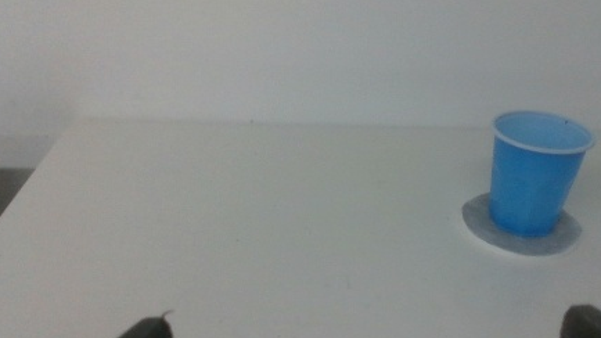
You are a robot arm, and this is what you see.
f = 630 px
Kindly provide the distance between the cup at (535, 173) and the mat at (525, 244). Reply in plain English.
Estimated: 5.9 centimetres.

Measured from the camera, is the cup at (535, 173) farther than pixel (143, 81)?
No.

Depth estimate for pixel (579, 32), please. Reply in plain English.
I'd say 59.8 centimetres.

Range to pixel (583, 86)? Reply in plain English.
About 62.5 centimetres.

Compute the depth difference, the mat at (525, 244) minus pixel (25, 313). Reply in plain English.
About 6.1 centimetres.

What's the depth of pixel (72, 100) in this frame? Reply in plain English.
It's about 63.4 centimetres away.

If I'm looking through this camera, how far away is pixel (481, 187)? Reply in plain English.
Roughly 52.2 centimetres from the viewpoint.

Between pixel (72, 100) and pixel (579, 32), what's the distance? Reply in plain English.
Roughly 49.6 centimetres in a straight line.

